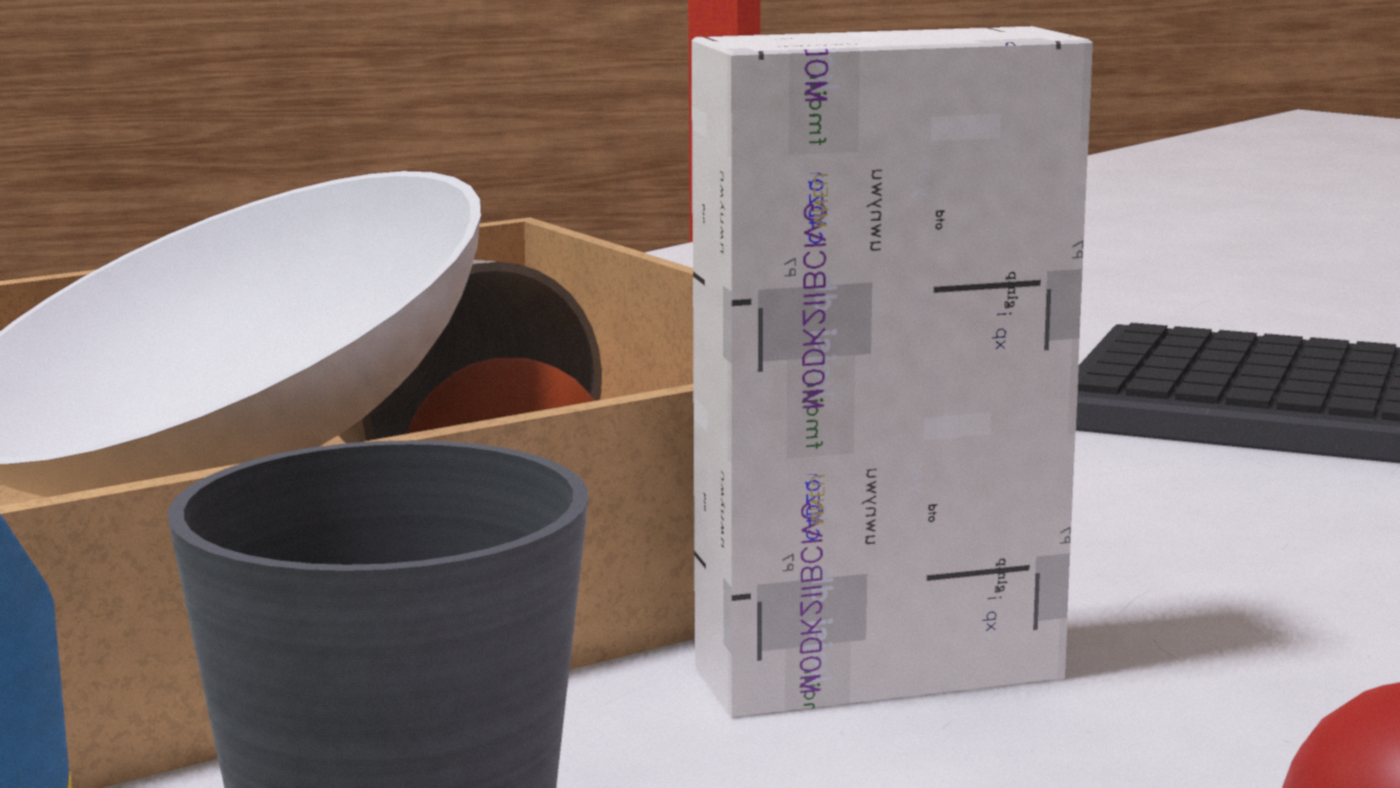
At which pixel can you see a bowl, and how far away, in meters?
[235, 334], 0.701 meters

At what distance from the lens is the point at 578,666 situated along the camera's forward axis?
23.67 inches

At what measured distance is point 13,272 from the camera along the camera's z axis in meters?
3.40

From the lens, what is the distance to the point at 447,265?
0.60 m

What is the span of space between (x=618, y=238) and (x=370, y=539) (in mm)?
3145

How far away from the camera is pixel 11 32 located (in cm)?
330.8

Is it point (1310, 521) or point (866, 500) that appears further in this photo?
point (1310, 521)

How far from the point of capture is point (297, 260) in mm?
708

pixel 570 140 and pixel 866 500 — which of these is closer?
pixel 866 500

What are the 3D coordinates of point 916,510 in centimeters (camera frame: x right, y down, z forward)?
(5.7, 3.1, 56.5)

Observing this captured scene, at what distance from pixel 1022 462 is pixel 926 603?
0.150 feet

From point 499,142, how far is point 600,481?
9.734 feet

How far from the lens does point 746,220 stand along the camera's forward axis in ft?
1.75

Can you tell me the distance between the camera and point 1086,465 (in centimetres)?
78.5

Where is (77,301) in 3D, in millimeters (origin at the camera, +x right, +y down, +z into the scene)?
(-203, -30, 697)

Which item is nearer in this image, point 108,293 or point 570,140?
point 108,293

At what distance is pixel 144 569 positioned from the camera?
1.713ft

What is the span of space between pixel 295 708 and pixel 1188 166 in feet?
3.74
